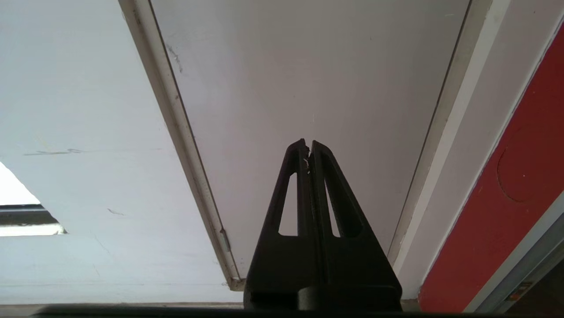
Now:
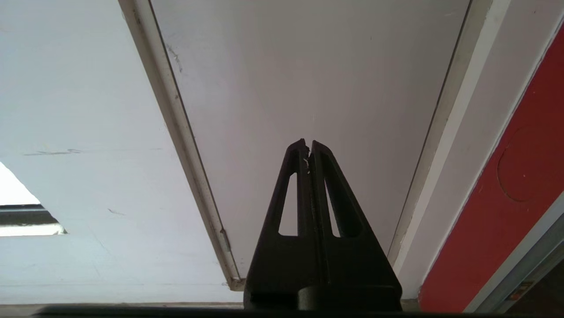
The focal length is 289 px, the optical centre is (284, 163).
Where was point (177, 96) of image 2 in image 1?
[177, 96]
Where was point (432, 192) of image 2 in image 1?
[432, 192]
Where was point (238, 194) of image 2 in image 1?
[237, 194]
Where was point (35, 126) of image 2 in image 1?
[35, 126]
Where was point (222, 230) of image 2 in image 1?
[222, 230]
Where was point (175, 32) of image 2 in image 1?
[175, 32]
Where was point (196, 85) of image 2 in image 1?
[196, 85]
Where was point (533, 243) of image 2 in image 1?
[533, 243]
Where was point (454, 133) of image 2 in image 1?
[453, 133]
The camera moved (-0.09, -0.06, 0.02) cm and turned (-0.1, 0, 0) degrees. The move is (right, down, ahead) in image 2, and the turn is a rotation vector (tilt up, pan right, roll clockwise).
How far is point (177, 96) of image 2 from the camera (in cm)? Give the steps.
Same point in image 1: (177, 96)
Lens distortion: small
Without the rotation = (177, 96) rotated by (0.1, 0, 0) degrees = (177, 95)
Parallax in y = 95 - 96 = -1 px, too small to triangulate
Depth: about 56.6 cm
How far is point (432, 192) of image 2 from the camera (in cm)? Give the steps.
Same point in image 1: (432, 192)
Lens distortion: small
Without the rotation = (432, 192) rotated by (0.1, 0, 0) degrees = (432, 191)
Parallax in y = 191 - 192 = -1 px, too small to triangulate
Depth: about 68.7 cm
